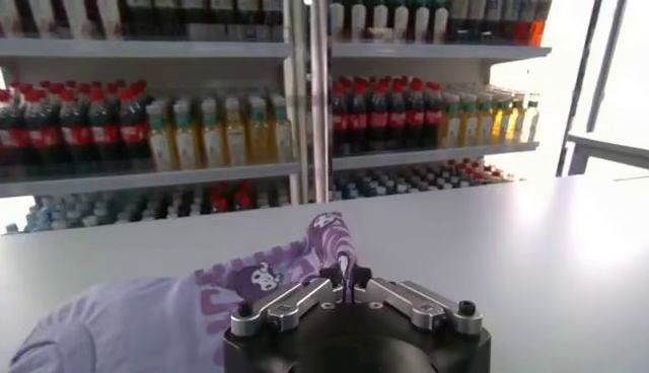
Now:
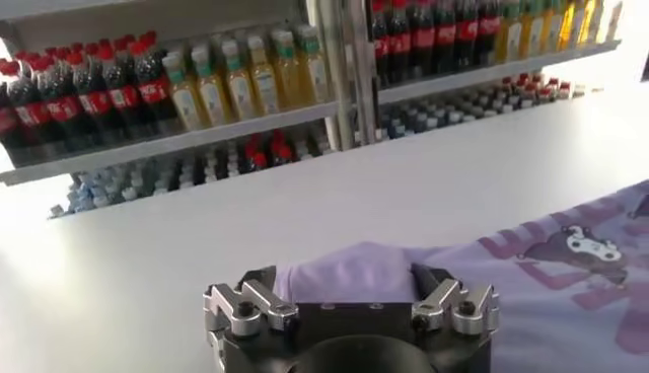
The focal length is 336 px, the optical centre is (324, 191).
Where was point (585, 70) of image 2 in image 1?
[513, 162]
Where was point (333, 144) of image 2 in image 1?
[294, 198]
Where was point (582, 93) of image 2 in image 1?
[512, 181]
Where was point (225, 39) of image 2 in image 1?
[206, 97]
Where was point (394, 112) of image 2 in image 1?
[352, 177]
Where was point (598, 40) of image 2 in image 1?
[522, 140]
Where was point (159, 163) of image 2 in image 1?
[125, 197]
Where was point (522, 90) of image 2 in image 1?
[463, 172]
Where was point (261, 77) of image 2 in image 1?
[232, 133]
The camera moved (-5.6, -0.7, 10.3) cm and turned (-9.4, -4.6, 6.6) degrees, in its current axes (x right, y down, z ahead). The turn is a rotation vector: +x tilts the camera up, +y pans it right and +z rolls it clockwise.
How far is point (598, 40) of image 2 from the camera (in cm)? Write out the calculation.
Match in image 1: (522, 140)
Lens distortion: small
With the camera's turn undone = (522, 140) rotated by (9.4, 4.6, -6.6) degrees = (559, 50)
Parallax in x = 559 - 598 = -39 px
Pixels from centre = 559 - 324 = 235 px
Depth = (focal length · move right - pixels from centre · move ahead) / parallax = (336 · (-5.6) - 235 · 10.3) / (-39) = (-1881.6 - 2420.5) / (-39) = -4302.1 / (-39) = 110.3 cm
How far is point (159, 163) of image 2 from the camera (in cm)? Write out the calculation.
Match in image 1: (125, 197)
Lens distortion: small
With the camera's turn undone = (125, 197) rotated by (9.4, 4.6, -6.6) degrees = (158, 163)
Parallax in x = 158 - 159 = -1 px, too small to triangulate
Estimated depth ≈ 112.6 cm
